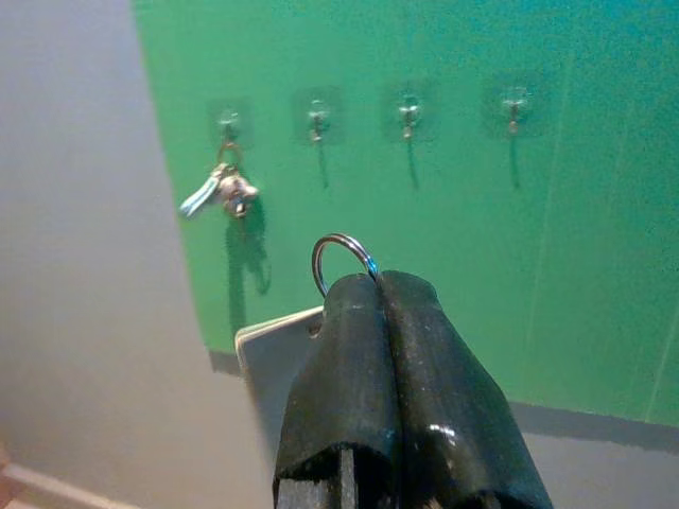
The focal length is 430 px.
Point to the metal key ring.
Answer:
(336, 256)

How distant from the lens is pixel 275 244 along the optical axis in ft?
1.567

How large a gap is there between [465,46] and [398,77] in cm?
5.9

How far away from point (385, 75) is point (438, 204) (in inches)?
4.90

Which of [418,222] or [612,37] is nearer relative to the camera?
[612,37]

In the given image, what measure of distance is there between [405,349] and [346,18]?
1.212 ft

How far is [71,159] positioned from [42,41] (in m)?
0.131

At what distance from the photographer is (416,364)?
65 mm

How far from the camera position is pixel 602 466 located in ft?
1.615

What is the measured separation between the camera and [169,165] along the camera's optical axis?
476 millimetres

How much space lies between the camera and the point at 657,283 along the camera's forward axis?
38.2 cm

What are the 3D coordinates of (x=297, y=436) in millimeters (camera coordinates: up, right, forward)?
(-25, -6, 60)

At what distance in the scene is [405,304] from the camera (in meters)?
0.079

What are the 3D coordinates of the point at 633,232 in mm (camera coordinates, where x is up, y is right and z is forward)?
(19, 249, 371)

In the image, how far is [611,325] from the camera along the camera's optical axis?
0.408 metres

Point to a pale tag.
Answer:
(271,344)

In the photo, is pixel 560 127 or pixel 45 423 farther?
pixel 45 423

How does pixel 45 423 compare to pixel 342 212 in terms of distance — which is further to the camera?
pixel 45 423

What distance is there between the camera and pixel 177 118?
0.450m
